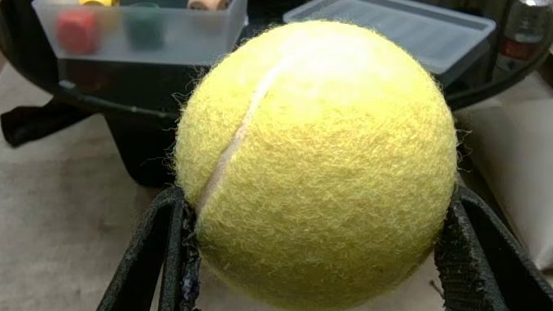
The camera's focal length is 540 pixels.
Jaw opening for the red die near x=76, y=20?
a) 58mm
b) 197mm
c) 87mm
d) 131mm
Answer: a
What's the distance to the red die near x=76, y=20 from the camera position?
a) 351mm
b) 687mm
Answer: b
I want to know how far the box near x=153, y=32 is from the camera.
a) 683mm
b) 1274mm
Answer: a
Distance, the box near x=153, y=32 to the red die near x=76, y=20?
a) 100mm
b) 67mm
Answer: a
